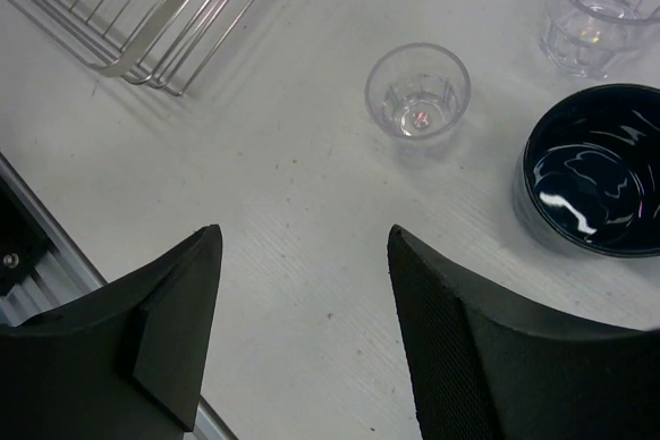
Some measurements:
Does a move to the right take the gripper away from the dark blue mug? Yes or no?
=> No.
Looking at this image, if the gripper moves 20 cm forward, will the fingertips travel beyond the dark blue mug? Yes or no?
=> Yes.
